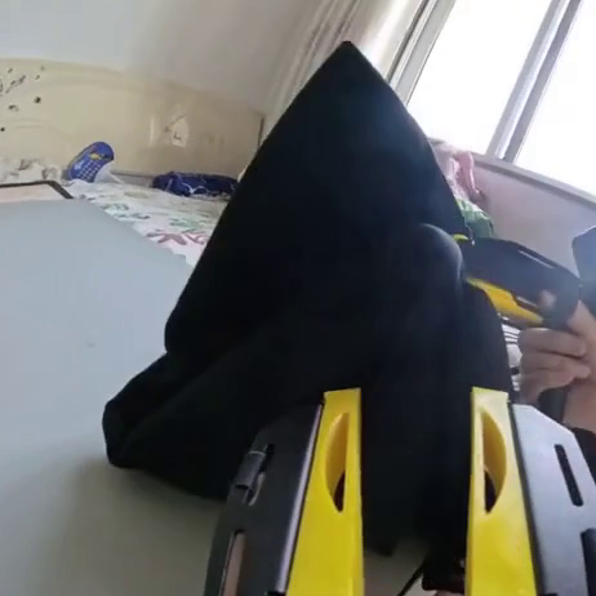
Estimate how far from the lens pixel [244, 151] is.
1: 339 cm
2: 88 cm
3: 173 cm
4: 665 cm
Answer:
1
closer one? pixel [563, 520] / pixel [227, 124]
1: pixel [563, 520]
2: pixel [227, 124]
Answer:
1
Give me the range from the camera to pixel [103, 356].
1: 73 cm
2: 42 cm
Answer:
2
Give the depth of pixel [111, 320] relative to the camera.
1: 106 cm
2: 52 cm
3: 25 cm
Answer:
2
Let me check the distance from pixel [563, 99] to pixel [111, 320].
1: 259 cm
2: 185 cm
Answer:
1
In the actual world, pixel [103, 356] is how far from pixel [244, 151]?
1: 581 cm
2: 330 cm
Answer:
2
